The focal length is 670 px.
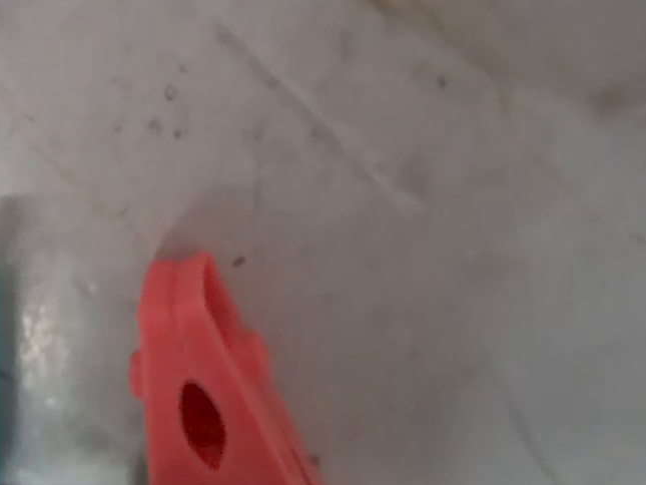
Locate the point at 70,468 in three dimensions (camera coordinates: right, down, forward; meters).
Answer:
(-0.036, 0.030, 0.095)

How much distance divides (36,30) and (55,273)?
2.9 centimetres

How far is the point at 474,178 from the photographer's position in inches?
3.26

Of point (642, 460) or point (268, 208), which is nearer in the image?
point (268, 208)

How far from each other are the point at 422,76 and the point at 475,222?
18mm

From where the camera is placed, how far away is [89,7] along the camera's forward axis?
2.70 inches

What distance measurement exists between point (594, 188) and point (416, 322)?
0.025 metres

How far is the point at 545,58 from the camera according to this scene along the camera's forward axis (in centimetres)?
7.8

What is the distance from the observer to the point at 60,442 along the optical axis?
0.093 meters

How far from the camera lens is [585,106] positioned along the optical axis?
3.18 inches

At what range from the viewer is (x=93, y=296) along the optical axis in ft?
0.274

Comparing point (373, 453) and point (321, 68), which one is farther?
point (373, 453)

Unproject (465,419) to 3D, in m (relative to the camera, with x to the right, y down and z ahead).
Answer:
(0.017, 0.021, 0.097)

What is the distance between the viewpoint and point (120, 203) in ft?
0.258

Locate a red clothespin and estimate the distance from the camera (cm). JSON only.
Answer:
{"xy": [214, 394], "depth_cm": 7.8}

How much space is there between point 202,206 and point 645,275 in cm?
5.3

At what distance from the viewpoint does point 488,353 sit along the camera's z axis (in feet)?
0.305
